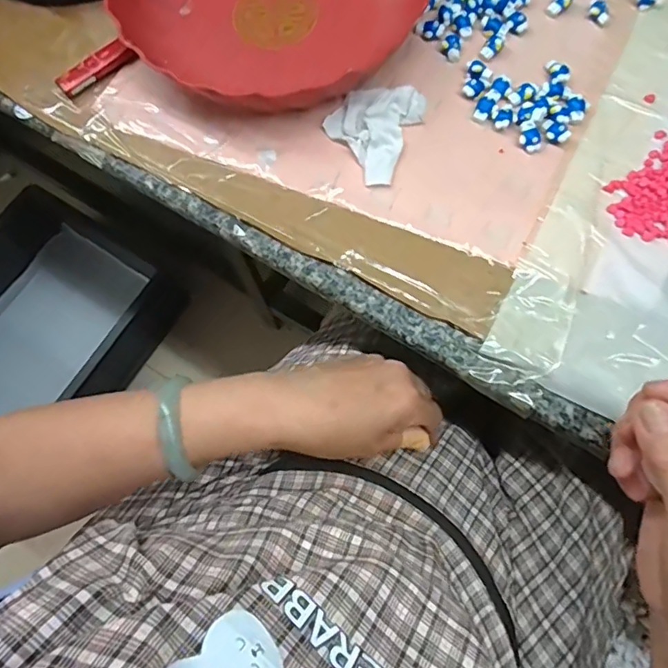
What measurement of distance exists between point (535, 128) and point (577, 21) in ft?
0.406

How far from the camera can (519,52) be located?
0.418 metres

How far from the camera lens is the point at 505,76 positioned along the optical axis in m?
0.405

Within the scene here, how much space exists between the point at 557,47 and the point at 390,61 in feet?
0.441

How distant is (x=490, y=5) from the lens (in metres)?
0.424

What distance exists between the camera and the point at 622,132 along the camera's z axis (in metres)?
0.391

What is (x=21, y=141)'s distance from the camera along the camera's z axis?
133.2 cm

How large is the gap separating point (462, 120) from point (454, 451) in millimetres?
256

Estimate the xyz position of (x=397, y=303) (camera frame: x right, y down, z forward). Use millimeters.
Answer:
(44, -21, 366)

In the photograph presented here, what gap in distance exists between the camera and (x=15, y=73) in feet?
1.454

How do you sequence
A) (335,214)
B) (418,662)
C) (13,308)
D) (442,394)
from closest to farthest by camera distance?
(418,662) < (335,214) < (442,394) < (13,308)

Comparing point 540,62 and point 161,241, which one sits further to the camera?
point 161,241

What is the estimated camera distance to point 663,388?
0.812 ft

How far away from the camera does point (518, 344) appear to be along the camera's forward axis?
0.346 meters

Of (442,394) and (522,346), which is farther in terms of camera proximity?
(442,394)

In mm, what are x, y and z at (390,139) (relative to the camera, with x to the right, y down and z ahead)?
(42, -144, 388)

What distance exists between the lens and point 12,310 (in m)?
1.190

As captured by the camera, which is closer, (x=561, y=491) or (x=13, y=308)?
(x=561, y=491)

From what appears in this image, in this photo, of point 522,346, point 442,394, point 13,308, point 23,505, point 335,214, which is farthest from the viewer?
point 13,308

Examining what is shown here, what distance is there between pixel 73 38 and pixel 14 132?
3.535 feet

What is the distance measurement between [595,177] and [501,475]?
0.782 feet

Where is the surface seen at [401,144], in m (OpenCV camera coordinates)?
(0.050, -0.141, 0.390)

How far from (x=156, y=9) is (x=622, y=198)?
394mm
